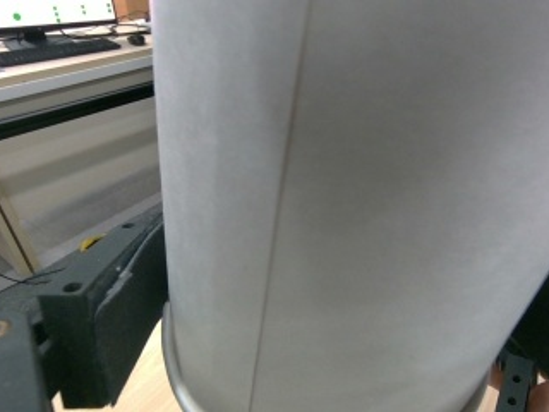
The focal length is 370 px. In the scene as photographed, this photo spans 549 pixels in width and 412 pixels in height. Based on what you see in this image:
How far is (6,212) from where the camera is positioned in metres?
1.337

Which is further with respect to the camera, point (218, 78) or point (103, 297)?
point (103, 297)

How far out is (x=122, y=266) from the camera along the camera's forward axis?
0.242 feet

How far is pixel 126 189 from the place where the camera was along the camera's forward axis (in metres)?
1.996

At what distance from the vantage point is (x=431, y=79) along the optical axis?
0.126 feet

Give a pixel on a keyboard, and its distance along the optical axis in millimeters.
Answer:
(52, 48), 1444 millimeters

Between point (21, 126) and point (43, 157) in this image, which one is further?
point (43, 157)

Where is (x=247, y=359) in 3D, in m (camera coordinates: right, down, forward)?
(-0.004, 0.026, 0.063)

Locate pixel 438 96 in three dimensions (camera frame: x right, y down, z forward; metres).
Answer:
(0.018, -0.012, 0.039)

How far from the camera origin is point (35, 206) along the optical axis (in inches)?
56.34

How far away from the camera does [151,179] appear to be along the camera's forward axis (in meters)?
2.093

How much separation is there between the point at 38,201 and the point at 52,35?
0.759 m

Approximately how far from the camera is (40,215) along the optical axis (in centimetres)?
170.2

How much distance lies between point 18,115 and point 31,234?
0.929m

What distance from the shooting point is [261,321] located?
58 millimetres

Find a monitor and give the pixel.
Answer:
(16, 12)

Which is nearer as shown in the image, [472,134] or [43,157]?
[472,134]

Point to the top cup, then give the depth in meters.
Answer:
[369,196], 0.045 meters

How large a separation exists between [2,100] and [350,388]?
1466mm

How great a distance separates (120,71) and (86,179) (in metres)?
0.466
